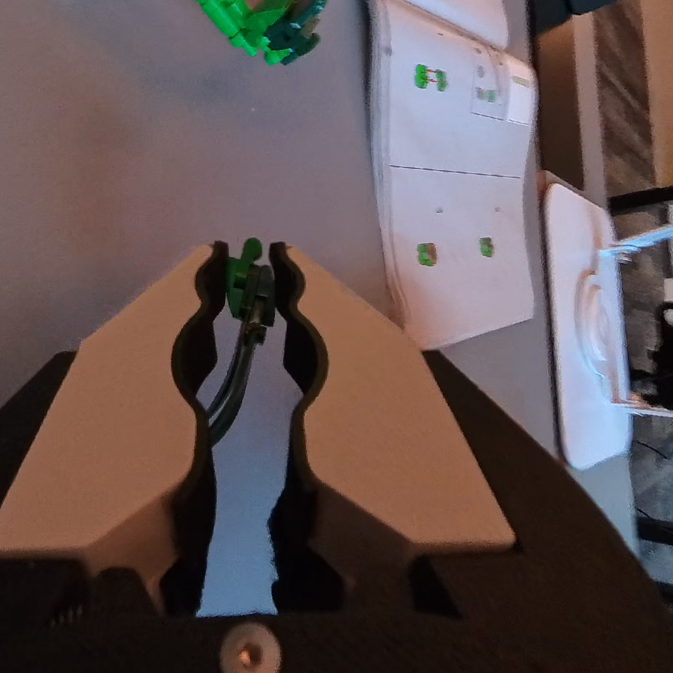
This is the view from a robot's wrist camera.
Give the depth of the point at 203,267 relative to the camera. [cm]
11.7 cm from the camera.
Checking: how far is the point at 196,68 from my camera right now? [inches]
The depth is 7.1 in.
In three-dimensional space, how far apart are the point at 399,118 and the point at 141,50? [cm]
Somewhere around 14.5 cm.
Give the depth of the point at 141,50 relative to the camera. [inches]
Around 6.4 in.
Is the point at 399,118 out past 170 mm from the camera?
yes
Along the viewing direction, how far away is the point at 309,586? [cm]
Its depth is about 20.2 cm.
